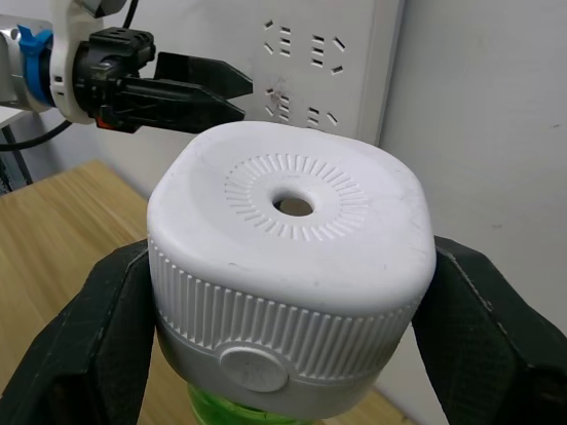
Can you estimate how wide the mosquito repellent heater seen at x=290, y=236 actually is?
2.1 inches.

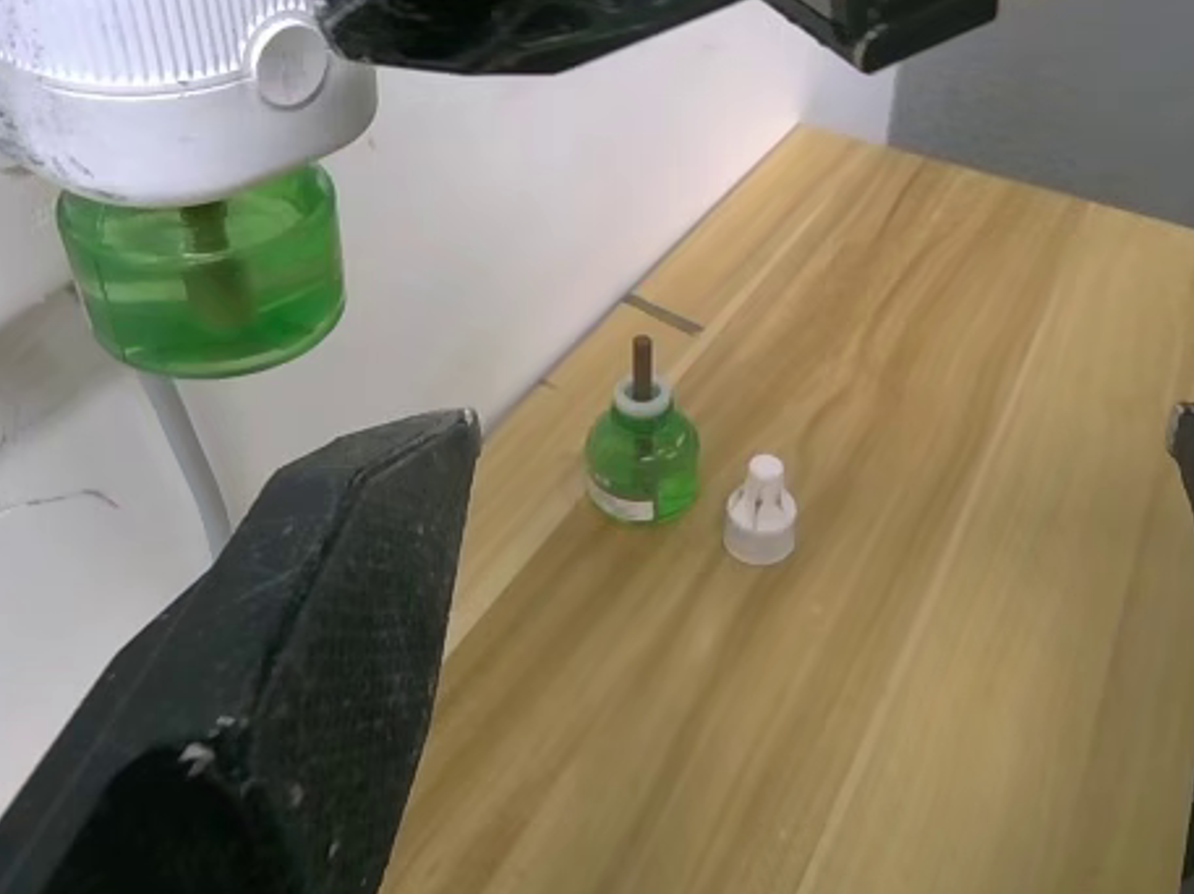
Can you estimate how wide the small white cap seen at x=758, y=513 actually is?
1.1 inches.

